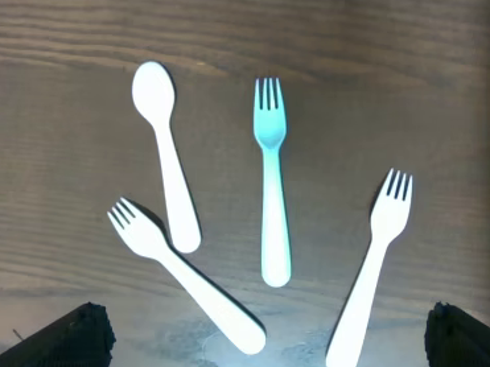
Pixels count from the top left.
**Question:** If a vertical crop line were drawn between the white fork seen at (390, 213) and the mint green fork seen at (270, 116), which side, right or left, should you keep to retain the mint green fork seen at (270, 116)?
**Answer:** Left

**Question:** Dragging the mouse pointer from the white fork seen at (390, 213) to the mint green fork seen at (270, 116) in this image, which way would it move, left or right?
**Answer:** Left

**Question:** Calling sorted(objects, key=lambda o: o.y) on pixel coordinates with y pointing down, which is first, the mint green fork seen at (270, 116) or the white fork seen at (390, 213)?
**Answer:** The mint green fork

